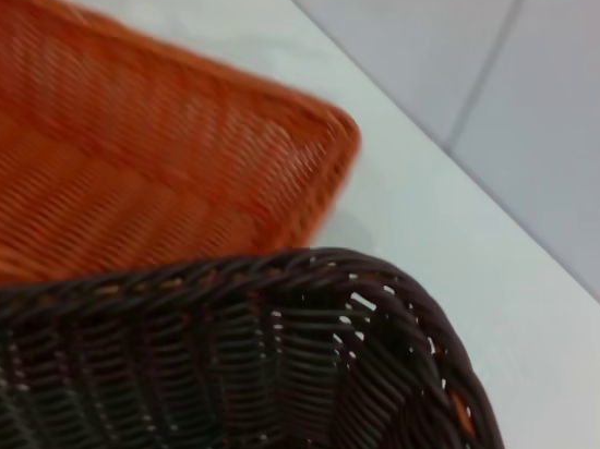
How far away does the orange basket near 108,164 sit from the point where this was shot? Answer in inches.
18.4 in
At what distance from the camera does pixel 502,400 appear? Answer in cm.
41.1 cm
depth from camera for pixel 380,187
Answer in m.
0.518 m
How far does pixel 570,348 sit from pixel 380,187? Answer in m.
0.178 m
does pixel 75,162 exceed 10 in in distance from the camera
yes
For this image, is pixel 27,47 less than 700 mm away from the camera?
yes
